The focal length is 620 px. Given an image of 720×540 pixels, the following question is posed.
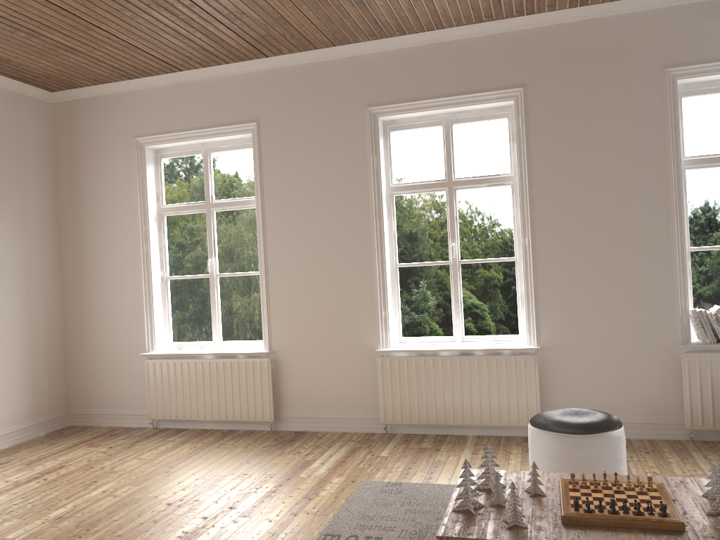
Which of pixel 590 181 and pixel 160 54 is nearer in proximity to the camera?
pixel 590 181

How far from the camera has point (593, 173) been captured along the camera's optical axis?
4503 mm

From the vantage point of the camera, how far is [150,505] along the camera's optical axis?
12.0 ft

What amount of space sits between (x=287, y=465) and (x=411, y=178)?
7.94ft

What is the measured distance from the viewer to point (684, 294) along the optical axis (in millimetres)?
4367

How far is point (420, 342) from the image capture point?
5063 mm

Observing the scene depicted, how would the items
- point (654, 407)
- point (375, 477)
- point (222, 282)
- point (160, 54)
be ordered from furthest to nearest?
1. point (222, 282)
2. point (160, 54)
3. point (654, 407)
4. point (375, 477)

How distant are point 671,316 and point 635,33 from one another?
2.02 metres

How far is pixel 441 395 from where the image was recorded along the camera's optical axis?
476cm

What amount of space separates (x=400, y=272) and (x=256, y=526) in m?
2.46

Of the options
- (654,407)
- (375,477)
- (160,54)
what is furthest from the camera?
(160,54)

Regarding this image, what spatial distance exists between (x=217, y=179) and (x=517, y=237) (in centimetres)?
267

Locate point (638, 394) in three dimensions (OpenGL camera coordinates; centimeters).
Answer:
(199, -89, -444)

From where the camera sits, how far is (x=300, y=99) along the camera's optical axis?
5.13m

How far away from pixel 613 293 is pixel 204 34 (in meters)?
3.52

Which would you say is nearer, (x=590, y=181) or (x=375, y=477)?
(x=375, y=477)

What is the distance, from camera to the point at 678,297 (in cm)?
434

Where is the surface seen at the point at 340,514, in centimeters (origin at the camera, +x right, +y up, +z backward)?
(-10, -131, -334)

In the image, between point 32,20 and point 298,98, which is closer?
point 32,20

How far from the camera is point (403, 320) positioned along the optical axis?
5.13 m

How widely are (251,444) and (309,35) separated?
3.16 m

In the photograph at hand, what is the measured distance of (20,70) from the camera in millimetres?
5122

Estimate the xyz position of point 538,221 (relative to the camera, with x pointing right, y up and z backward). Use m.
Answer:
(1.32, 0.36, -4.61)
